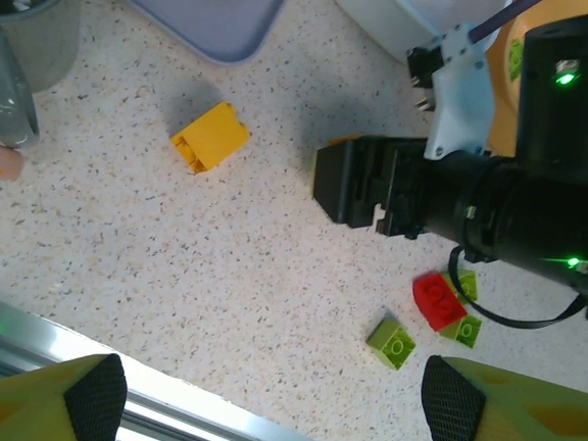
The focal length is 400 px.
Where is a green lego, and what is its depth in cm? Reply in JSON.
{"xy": [389, 342], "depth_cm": 36.0}
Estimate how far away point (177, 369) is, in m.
0.294
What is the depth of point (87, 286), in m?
0.264
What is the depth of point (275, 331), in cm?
32.8
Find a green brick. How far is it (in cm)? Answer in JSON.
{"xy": [467, 276], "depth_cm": 39.6}
